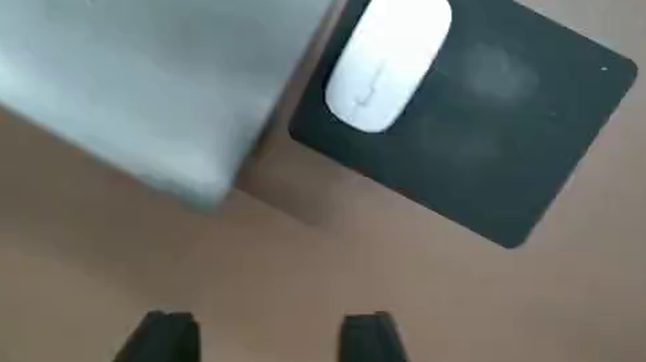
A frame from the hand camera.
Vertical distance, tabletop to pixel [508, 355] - 0.000 metres
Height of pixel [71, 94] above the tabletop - 0.089 metres
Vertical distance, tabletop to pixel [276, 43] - 0.055 metres
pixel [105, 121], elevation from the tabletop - 0.090 metres
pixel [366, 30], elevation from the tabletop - 0.025 metres
